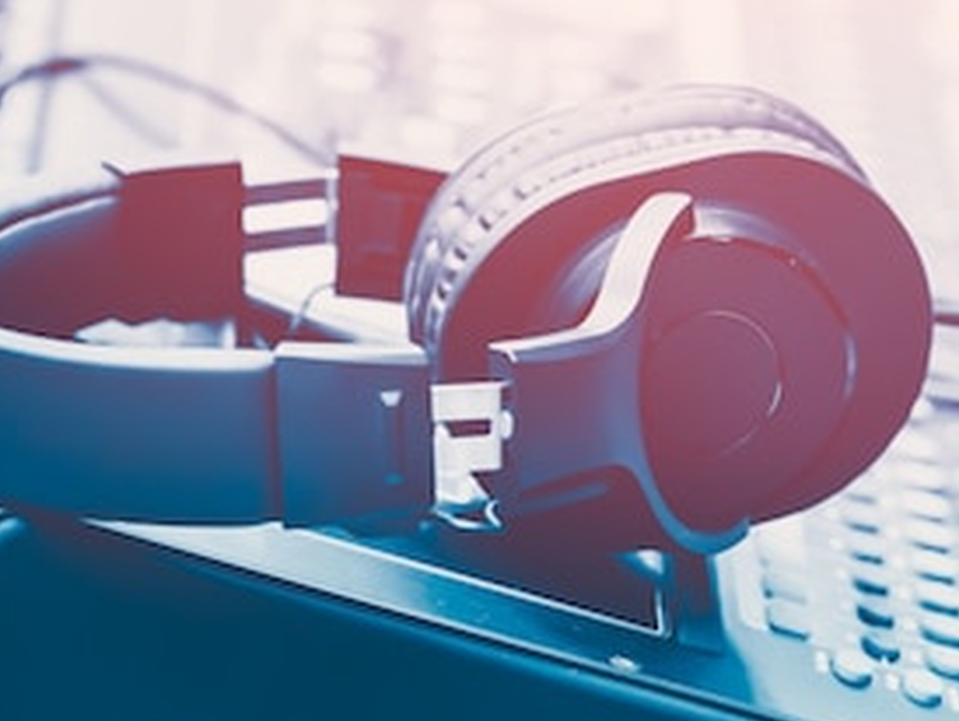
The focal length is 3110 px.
How far away from the viewer does the headphone hinge @ (355, 435) sit (centimetres)?
Answer:
It's about 52.9cm away.
Given 90cm, is the spot at pixel (470, 253) nearer the camera than that? (yes/no)
Answer:
Yes.
At what distance from the camera does the headphone appear (centimetres)?
Answer:
Estimated at 53.8cm.
Q: distance between the headphone hinge @ (355, 435) and the headphone @ (505, 369) (centimetres)?
Answer:
Approximately 2.8cm.
Please report the distance between the lens and the headphone ear cup @ (726, 316). Give it in centimetres.
Answer:
57.0cm from the camera.
please estimate depth for the spot at pixel (75, 197)
Give it in centimetres.
Answer:
Around 58.8cm.
